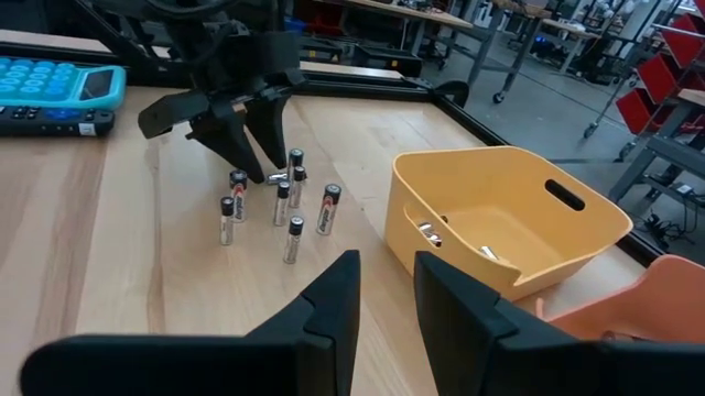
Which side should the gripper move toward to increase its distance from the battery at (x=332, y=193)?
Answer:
right
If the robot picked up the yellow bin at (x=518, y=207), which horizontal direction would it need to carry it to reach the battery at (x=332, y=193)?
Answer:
left
